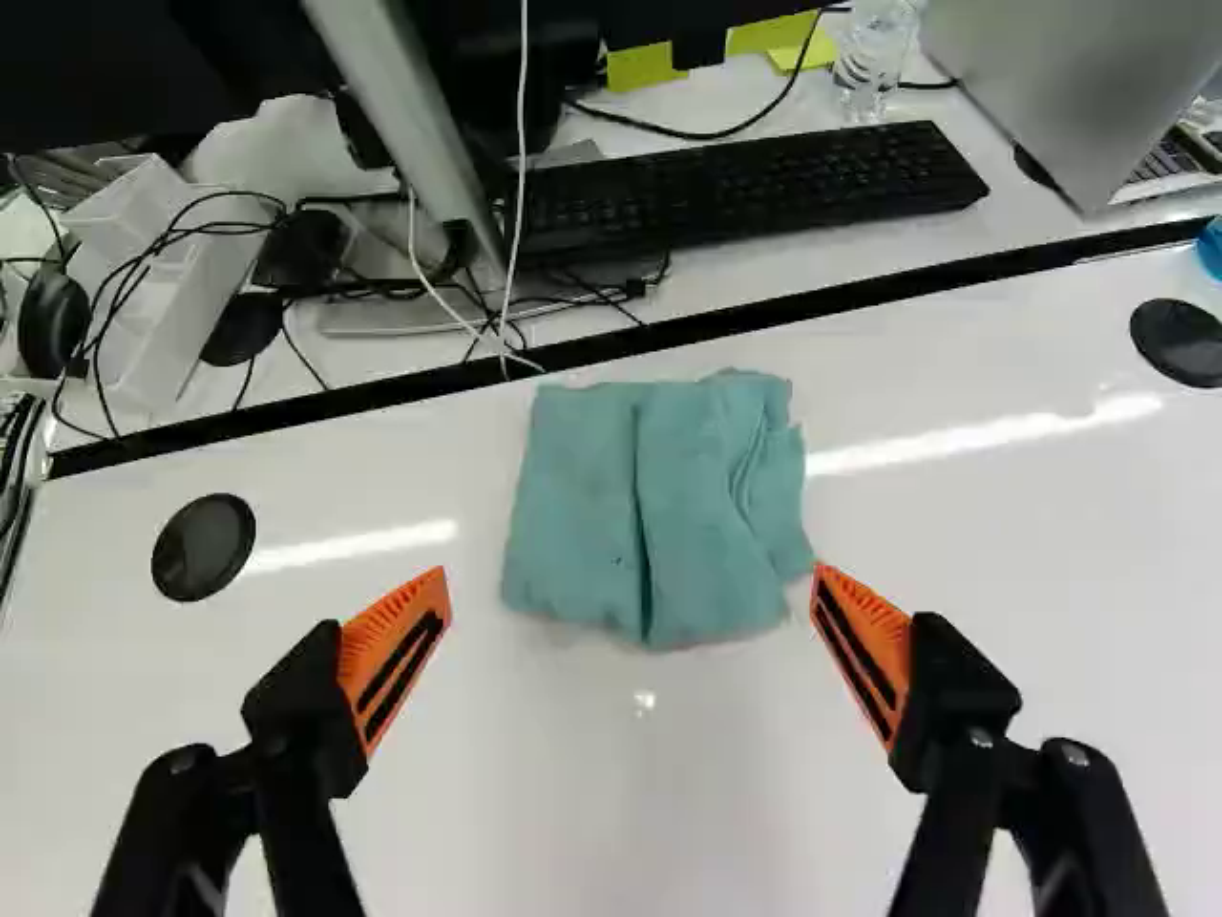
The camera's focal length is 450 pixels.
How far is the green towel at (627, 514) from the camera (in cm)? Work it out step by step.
True span ≈ 21.2 cm
Opposite edges: (510, 524), (799, 500)
Span in pixels = sqrt((799 - 510)^2 + (524 - 500)^2) = 290 px
Depth = focal length * true span / span in pixels = 450 * 21.2 / 290 = 32.9 cm
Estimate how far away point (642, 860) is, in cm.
26.6
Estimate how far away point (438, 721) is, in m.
0.305
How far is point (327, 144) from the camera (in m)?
0.404
